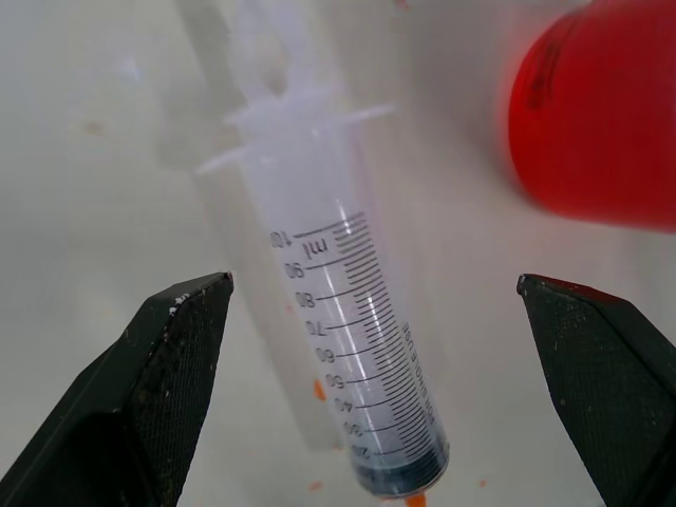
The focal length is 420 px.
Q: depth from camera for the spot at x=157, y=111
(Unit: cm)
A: 13.1 centimeters
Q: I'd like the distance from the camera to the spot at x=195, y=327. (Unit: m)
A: 0.079 meters
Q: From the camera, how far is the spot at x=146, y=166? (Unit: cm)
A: 13.2 centimeters
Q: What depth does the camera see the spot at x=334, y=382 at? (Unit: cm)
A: 14.0 centimeters
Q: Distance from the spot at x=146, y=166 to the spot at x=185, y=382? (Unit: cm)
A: 8.6 centimeters
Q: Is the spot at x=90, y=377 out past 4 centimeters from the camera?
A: yes
